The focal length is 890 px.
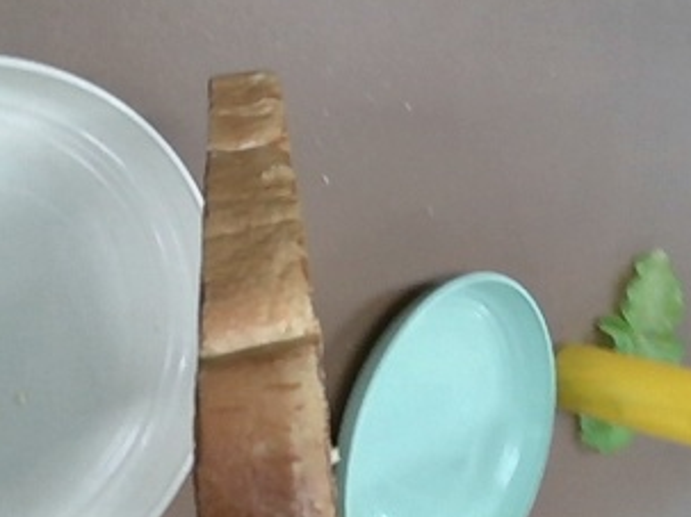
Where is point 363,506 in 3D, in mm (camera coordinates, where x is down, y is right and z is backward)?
(138, 10, -490)

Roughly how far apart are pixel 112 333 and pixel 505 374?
12.01 inches

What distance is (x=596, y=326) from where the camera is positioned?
0.693m

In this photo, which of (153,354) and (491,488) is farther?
(491,488)

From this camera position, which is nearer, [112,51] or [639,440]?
[112,51]

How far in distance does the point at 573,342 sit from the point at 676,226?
19.5 cm

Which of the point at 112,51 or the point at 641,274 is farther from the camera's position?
the point at 641,274

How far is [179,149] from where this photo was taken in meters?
0.373

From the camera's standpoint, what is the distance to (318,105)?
43.4 centimetres

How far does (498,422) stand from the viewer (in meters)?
0.585

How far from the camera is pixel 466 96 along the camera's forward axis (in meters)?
0.526

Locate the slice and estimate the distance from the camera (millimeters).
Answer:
(261, 381), 122 millimeters

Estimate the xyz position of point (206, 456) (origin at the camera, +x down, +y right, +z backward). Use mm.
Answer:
(26, -18, -116)

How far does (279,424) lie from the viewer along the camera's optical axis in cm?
11.8

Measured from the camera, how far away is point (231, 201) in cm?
16.0

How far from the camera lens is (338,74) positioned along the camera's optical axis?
441 mm

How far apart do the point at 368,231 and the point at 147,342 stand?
0.157 metres

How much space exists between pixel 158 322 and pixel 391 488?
210 millimetres
